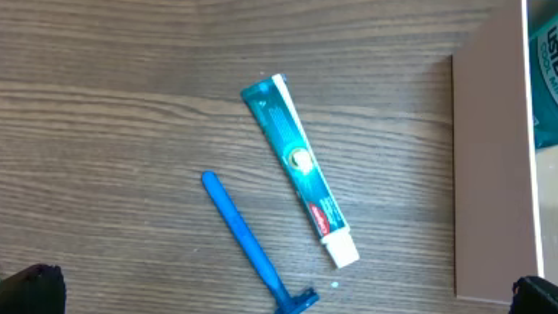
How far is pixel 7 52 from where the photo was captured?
1.130 feet

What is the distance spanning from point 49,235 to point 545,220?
34.6cm

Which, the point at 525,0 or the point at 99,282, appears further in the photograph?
the point at 99,282

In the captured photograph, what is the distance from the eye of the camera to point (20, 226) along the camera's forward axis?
0.317m

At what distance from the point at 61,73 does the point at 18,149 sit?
0.063m

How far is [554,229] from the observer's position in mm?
337

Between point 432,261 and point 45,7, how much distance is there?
343 mm

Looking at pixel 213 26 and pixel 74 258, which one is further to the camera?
pixel 213 26

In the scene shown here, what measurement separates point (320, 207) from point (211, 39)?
6.02 inches

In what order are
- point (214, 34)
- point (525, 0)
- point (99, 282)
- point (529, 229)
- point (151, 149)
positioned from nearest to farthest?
point (529, 229) → point (525, 0) → point (99, 282) → point (151, 149) → point (214, 34)

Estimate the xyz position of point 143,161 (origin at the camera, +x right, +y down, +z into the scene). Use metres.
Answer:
(-0.095, 0.003, 0.332)

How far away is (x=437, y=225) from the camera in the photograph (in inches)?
13.18

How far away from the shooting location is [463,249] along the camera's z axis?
1.042ft

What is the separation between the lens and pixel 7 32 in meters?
0.348

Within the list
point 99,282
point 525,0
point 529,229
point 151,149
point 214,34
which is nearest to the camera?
point 529,229

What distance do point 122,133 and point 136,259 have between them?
0.088 meters

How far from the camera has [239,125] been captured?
343 millimetres

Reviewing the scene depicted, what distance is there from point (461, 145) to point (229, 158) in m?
0.166

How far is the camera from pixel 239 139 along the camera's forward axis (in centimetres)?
34.0

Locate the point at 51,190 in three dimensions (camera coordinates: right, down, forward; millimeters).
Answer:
(-156, 23, 324)

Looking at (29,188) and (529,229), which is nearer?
(529,229)

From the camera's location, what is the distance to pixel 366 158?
34.3 cm

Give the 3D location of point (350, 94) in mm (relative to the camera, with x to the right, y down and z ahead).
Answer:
(54, -47, 353)
